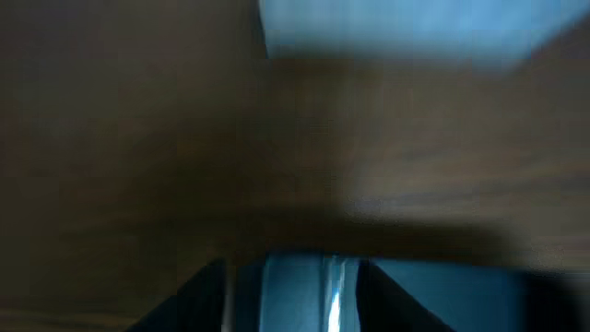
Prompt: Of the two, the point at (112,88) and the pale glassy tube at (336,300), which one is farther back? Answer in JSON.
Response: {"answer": "point at (112,88)"}

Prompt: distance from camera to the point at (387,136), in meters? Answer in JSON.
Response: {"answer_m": 0.233}

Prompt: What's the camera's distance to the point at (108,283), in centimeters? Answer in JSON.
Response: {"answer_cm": 21.7}

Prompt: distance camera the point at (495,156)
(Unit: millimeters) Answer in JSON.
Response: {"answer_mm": 229}

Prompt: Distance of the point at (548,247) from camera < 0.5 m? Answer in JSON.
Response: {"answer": true}

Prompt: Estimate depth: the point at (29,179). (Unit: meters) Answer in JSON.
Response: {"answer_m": 0.231}

